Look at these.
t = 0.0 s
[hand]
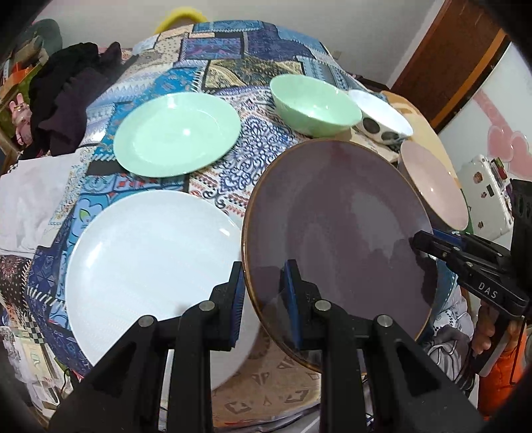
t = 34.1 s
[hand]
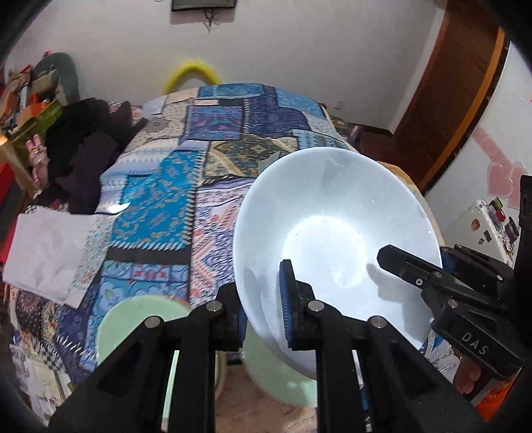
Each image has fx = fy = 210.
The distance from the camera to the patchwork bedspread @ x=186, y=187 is 38.9 centimeters.
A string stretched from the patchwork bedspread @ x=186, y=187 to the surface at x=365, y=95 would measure 192.0 centimeters.
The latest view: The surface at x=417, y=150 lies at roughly 159.5 centimeters from the camera.
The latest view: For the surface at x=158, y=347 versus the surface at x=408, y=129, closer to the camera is the surface at x=158, y=347.
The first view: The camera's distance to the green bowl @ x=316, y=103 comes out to 30.2 centimeters.
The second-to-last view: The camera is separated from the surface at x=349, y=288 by 14.1 centimeters.
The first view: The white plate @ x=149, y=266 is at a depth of 16.1 centimeters.
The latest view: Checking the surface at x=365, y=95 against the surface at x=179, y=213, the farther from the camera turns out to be the surface at x=365, y=95.
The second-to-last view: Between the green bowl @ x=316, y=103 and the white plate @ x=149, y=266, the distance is 33.4 centimeters.
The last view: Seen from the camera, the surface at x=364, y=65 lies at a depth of 125.5 centimeters.
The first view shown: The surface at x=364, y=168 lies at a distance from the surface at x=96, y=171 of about 32.2 centimeters.
